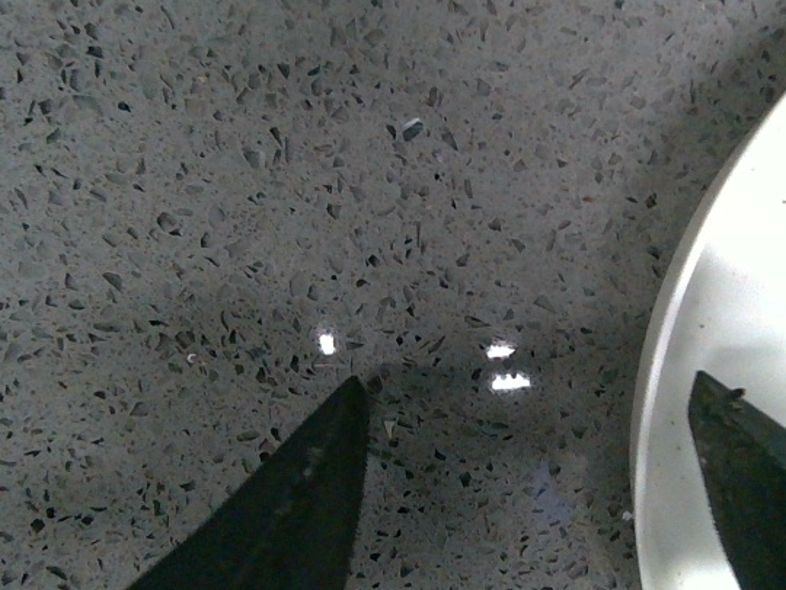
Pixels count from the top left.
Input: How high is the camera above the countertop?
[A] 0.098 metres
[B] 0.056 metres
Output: [A]
